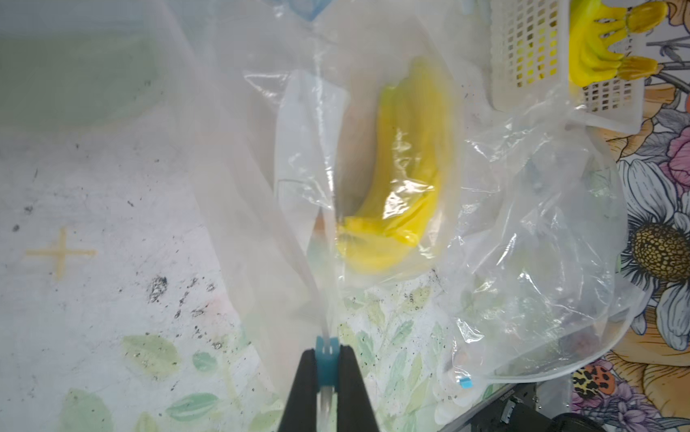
The estimated depth of the surface at (x=65, y=222) from the camera is 16 centimeters.
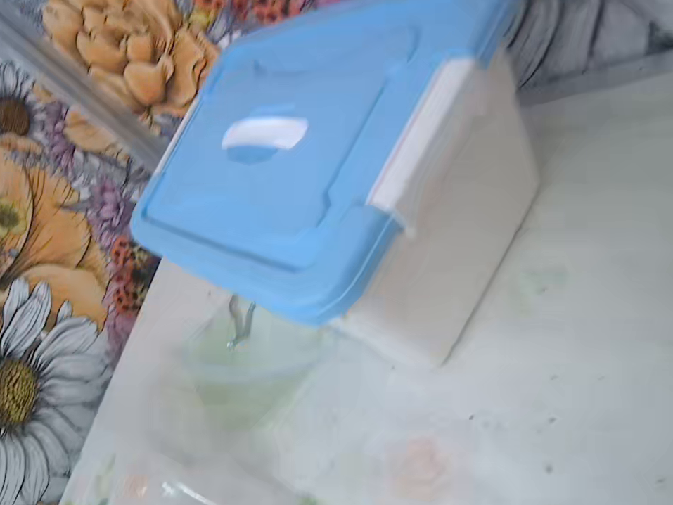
The estimated depth of the surface at (x=471, y=400) from the camera is 40 centimeters.
